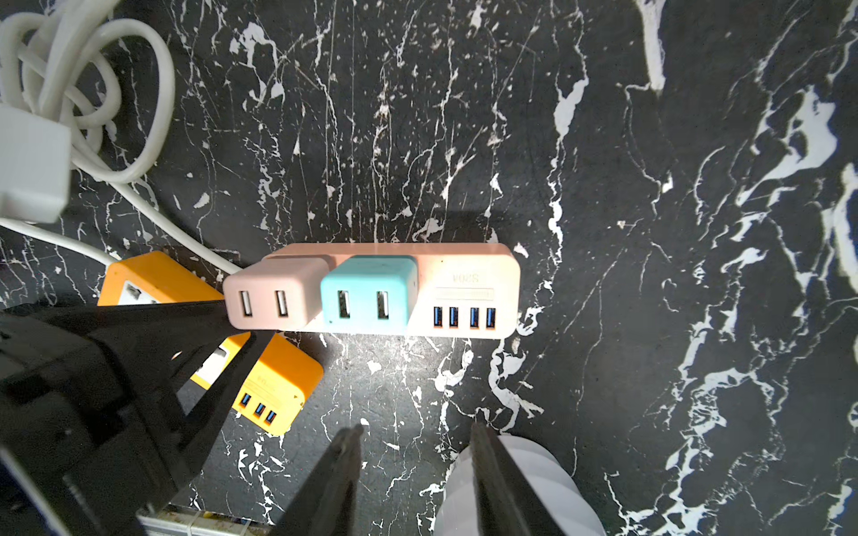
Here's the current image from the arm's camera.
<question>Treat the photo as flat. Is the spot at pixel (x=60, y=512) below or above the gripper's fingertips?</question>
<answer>Below.</answer>
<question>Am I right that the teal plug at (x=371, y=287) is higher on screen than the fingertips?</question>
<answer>Yes.</answer>
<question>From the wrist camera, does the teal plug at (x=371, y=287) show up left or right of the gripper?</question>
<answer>Left.</answer>
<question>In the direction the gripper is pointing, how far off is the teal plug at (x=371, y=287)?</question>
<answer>6 centimetres.</answer>
